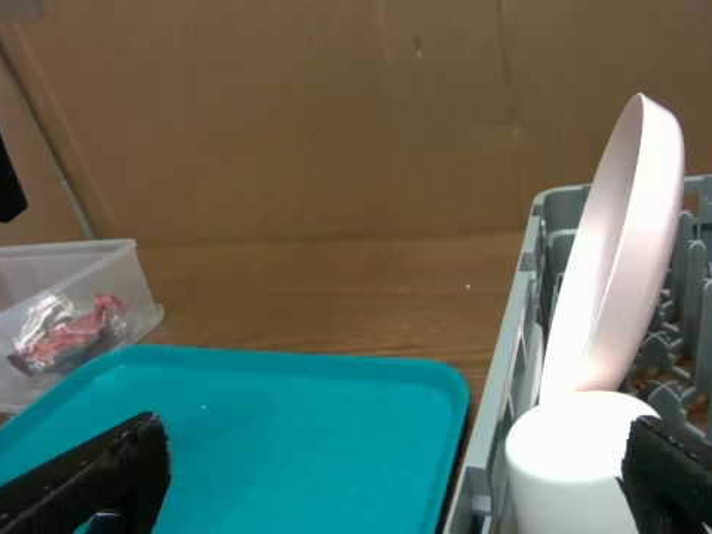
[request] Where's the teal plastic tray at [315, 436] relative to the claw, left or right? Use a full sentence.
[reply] Aligning the TCP with the teal plastic tray at [315, 436] requires a shift to the left.
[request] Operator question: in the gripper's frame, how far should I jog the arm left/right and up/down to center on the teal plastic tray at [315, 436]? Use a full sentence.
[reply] To center the teal plastic tray at [315, 436] on the tool axis, the gripper moves 6.1 cm to the left and 19.6 cm down.
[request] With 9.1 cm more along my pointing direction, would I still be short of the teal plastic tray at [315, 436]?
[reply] Yes.
